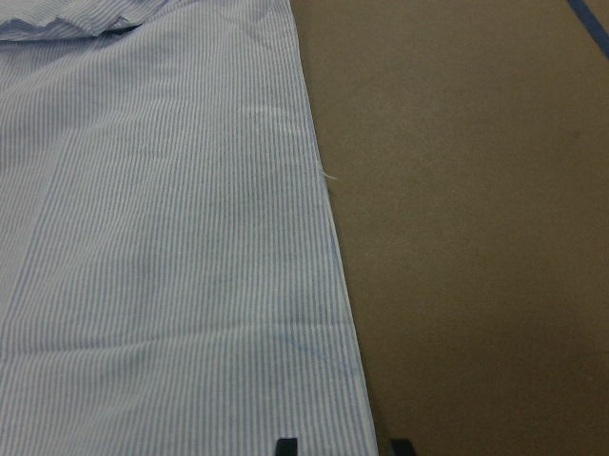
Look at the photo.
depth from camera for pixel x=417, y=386 17.3 centimetres
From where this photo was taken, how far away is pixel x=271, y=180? 22.9 centimetres
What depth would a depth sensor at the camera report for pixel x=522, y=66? 25.8 centimetres
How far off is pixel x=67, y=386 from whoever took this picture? 18.6 centimetres
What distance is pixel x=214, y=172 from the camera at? 23.8 centimetres
